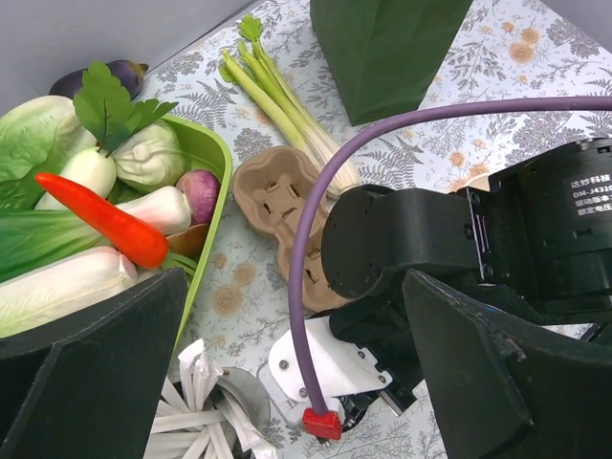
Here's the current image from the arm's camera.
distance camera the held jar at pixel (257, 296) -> no held jar in this image
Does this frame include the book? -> no
